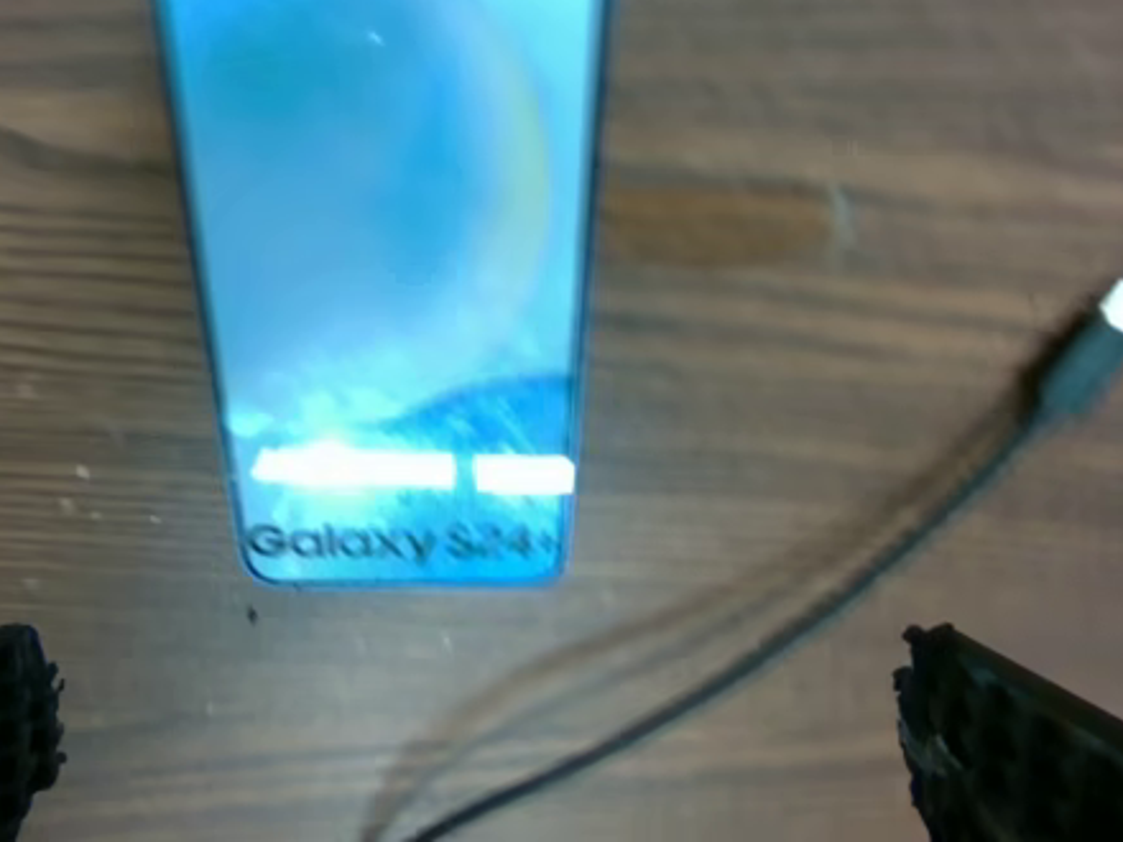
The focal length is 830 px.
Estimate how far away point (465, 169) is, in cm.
14.8
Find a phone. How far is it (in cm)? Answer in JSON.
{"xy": [386, 47], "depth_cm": 13.8}
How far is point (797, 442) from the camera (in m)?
0.187
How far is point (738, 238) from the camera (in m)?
0.164
